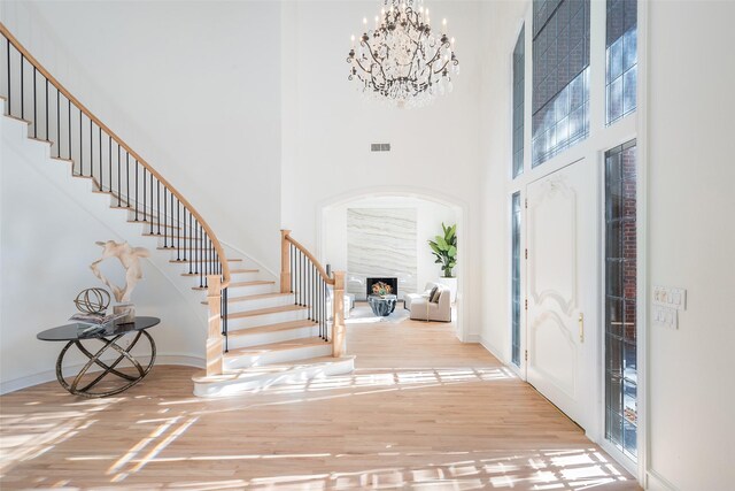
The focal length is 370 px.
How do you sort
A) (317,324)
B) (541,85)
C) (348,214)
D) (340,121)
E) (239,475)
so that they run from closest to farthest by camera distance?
(239,475) → (541,85) → (317,324) → (340,121) → (348,214)

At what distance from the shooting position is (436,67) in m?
3.68

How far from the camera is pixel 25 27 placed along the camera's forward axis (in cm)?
572

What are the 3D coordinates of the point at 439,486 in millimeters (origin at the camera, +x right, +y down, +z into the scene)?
(471, 1583, 2432)

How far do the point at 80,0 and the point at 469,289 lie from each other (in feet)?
25.7

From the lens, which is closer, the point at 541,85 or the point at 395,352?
the point at 541,85

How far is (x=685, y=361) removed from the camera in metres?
2.06

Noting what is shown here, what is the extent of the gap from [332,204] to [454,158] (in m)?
2.21

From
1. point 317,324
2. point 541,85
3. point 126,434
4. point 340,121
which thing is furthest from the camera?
point 340,121

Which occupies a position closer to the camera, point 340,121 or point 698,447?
point 698,447

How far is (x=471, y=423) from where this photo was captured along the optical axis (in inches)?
130

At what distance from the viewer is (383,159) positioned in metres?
6.31

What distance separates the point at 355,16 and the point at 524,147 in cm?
389

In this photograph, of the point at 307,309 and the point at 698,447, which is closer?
the point at 698,447

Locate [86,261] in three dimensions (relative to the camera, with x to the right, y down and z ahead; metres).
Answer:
(-3.42, 0.20, 4.51)

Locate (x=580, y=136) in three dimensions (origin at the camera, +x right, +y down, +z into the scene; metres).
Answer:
(1.89, -0.97, 3.29)

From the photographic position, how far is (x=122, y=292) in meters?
4.23

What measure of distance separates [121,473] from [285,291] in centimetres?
345

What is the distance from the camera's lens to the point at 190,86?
627cm

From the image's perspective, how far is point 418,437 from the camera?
305cm

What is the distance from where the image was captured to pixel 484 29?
6043 millimetres

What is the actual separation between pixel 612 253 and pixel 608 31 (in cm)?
173

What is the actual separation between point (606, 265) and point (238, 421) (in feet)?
11.1
